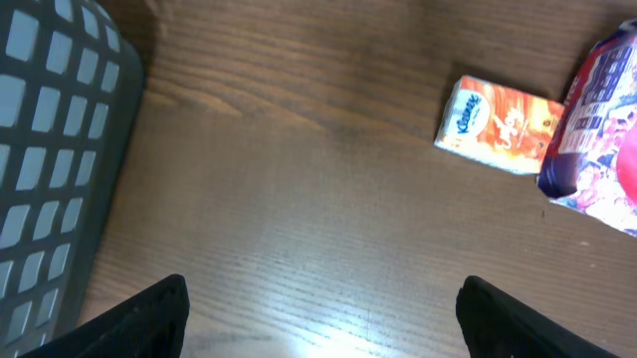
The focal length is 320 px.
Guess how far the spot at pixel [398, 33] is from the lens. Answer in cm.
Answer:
Maybe 26.7 cm.
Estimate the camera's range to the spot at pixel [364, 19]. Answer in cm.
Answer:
Maybe 27.0 cm.
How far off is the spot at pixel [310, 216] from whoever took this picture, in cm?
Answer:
27.5 cm.
